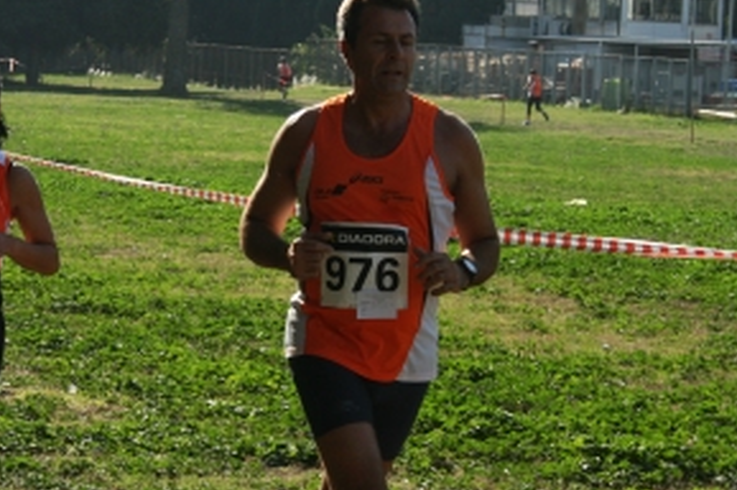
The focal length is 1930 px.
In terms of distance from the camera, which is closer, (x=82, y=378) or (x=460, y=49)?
(x=82, y=378)

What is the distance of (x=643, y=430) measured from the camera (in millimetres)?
10290

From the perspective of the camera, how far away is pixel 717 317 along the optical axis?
49.4ft

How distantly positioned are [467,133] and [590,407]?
18.0 ft

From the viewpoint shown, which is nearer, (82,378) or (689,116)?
(82,378)

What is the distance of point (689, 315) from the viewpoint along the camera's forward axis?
49.8 ft

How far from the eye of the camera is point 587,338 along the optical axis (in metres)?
13.9

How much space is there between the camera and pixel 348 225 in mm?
5384

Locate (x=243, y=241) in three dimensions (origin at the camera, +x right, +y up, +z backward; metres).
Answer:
(-0.38, 0.01, -5.80)

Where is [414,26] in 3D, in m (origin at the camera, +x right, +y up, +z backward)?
(0.13, 0.62, -5.48)

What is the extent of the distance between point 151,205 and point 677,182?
11182 millimetres

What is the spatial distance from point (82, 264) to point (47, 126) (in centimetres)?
2592

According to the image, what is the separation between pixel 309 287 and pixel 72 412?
5113 millimetres

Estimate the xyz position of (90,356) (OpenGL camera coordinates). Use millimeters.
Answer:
(-1753, -702, -12106)

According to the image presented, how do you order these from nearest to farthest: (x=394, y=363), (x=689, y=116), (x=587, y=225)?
(x=394, y=363), (x=587, y=225), (x=689, y=116)

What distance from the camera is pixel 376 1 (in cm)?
558

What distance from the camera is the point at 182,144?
3737 cm

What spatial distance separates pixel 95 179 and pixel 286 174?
20.9 metres

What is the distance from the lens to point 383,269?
17.6 ft

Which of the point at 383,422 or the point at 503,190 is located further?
the point at 503,190

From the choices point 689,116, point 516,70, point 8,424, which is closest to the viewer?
point 8,424

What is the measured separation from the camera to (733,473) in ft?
30.6

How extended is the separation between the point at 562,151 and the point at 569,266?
21.7 meters
